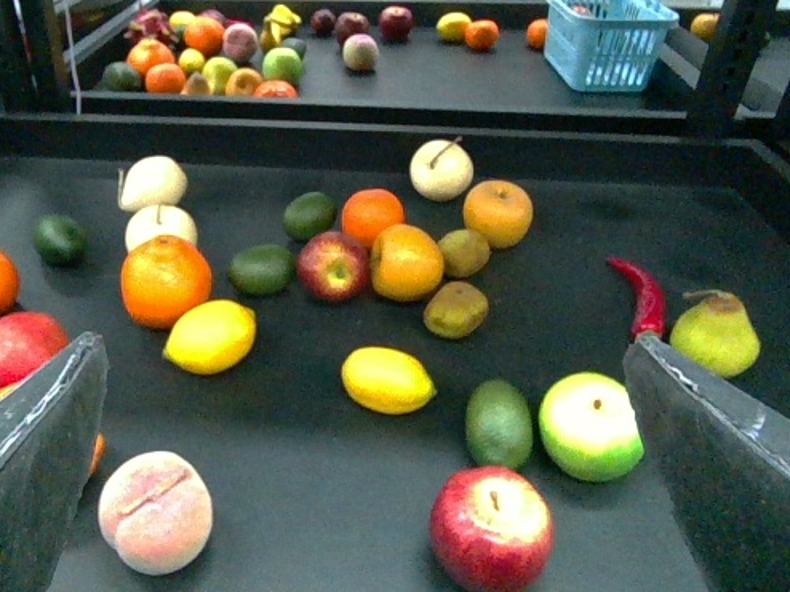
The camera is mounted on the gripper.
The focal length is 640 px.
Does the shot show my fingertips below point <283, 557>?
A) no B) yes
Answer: A
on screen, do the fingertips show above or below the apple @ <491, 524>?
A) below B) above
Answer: B
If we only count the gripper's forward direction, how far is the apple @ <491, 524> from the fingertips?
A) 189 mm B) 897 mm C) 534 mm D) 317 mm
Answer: A
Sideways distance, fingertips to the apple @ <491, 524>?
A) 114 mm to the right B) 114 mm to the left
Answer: A
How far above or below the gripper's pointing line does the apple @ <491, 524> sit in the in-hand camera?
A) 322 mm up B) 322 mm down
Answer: B
